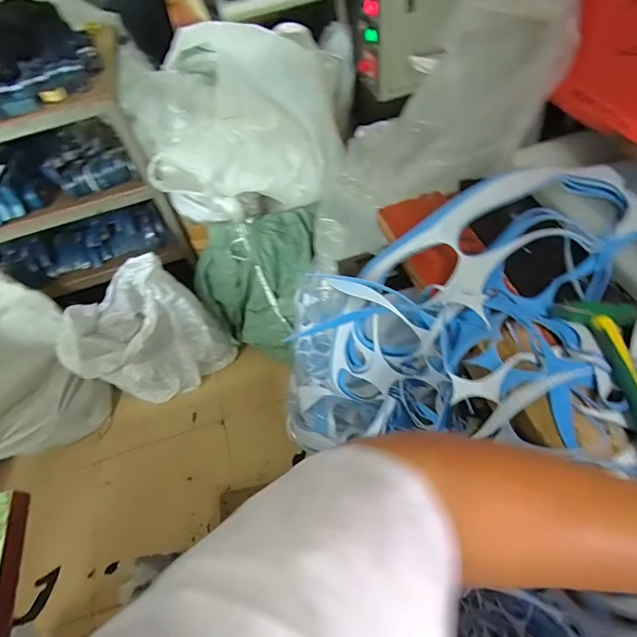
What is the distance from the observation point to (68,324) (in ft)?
4.57

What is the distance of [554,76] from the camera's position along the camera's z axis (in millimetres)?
596

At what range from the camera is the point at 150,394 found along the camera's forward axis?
1.62m

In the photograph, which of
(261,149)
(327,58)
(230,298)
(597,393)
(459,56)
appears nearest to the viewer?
(597,393)

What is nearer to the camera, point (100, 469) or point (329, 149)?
point (329, 149)

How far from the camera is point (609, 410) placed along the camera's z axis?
44.5 cm

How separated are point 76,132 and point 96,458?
121.8cm

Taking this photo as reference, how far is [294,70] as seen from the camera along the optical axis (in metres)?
1.14

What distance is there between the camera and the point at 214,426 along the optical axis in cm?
164.2

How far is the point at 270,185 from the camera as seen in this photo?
1184mm

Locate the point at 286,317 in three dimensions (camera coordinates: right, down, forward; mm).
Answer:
(-114, -5, 1446)

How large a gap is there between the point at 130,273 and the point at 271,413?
0.75 metres

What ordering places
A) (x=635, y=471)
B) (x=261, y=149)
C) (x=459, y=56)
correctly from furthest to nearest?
(x=261, y=149) → (x=459, y=56) → (x=635, y=471)

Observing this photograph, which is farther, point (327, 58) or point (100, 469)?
point (100, 469)

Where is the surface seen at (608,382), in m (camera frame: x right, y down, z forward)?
(0.322, 0.071, 0.451)

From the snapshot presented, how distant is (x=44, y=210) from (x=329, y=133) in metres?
0.94

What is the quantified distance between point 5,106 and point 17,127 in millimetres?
56

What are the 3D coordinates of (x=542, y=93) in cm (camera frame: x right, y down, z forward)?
(33.7, -33.9, 61.1)

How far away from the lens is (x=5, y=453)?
4.656ft

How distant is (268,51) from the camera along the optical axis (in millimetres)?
1154

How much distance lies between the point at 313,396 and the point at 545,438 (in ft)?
2.87

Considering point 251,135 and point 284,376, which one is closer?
point 251,135

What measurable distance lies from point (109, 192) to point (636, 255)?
1.46 metres
